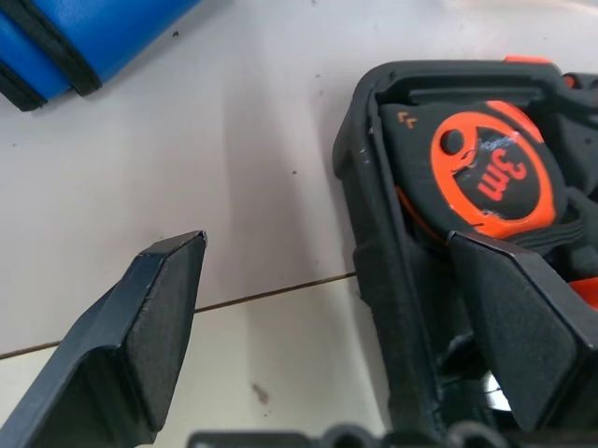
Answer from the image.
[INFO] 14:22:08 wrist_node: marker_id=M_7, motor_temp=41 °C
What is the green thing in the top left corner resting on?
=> It's blue, not green; a white surface
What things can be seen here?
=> Tape measure, black case, banded cylinder, gripper fingers
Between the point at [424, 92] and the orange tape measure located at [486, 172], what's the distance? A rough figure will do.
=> About 3 centimeters
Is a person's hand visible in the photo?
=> No, there is no person's hand in view.
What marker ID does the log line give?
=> M_7
